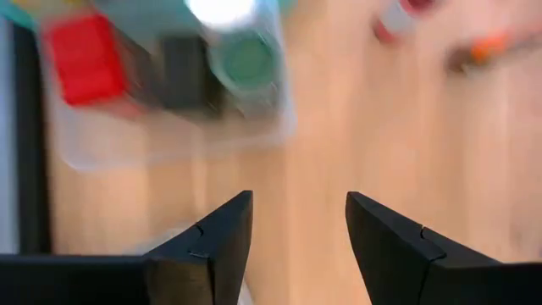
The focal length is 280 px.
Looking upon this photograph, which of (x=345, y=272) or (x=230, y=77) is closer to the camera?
(x=230, y=77)

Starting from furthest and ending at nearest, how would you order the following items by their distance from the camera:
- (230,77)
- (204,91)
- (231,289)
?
(204,91)
(230,77)
(231,289)

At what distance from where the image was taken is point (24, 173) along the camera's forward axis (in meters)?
0.26

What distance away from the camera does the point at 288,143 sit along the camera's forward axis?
0.28 m

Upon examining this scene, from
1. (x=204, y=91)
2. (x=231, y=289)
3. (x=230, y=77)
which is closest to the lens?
(x=231, y=289)

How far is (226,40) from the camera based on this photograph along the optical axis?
0.563 ft

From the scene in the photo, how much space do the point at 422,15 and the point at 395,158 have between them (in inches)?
5.20

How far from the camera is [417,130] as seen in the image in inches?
11.09

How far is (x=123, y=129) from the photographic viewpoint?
0.912 ft

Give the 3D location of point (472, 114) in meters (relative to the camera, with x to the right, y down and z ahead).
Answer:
(0.206, -0.042, 0.282)

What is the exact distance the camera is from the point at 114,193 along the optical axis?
0.914ft

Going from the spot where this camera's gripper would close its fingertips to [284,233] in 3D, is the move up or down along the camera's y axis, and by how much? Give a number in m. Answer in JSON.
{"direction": "down", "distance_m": 0.061}

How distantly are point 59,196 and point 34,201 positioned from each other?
20 millimetres

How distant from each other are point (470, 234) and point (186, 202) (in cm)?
29.5

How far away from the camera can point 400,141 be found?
0.923 feet

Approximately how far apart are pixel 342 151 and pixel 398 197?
0.247 feet

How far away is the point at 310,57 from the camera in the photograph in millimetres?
281

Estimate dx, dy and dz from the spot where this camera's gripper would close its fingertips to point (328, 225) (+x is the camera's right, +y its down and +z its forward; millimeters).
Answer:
(46, 53, 171)

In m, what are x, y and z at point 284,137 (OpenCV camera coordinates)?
(0.012, -0.018, 0.281)

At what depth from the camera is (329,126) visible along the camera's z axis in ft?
0.92

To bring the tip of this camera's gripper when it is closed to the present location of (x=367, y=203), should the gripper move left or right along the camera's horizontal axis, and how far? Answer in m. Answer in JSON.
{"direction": "right", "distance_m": 0.022}

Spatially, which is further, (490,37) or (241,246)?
(490,37)

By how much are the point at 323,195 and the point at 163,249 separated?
9.18 inches

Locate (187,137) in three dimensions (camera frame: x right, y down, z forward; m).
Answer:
(-0.088, -0.018, 0.279)

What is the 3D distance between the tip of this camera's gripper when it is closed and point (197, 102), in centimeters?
12.1

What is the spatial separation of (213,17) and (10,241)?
0.965 ft

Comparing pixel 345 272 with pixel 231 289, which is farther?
pixel 345 272
